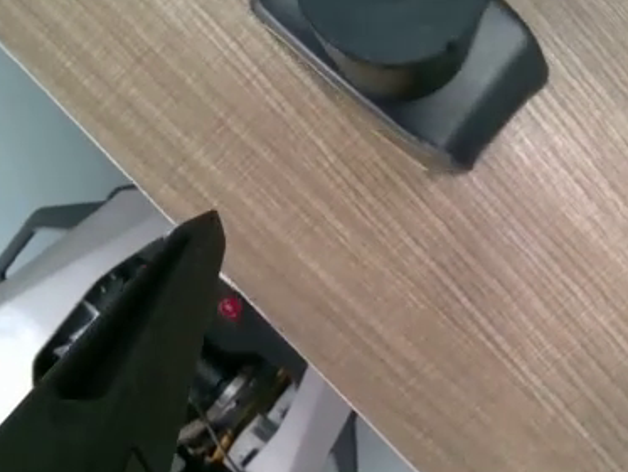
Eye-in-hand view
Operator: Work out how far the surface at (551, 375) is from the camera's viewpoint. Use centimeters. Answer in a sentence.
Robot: The range from the camera to the surface at (551, 375) is 19.8 centimetres.
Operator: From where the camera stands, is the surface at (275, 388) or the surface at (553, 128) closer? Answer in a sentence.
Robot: Between the surface at (553, 128) and the surface at (275, 388), the nearer to the camera turns out to be the surface at (553, 128).
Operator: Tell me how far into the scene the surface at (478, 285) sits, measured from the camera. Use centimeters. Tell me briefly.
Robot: The depth of the surface at (478, 285) is 20.2 centimetres.
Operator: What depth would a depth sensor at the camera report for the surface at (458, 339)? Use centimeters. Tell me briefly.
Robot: The surface at (458, 339) is at a depth of 20.4 centimetres.
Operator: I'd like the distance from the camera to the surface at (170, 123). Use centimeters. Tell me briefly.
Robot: The surface at (170, 123) sits 22.0 centimetres from the camera.
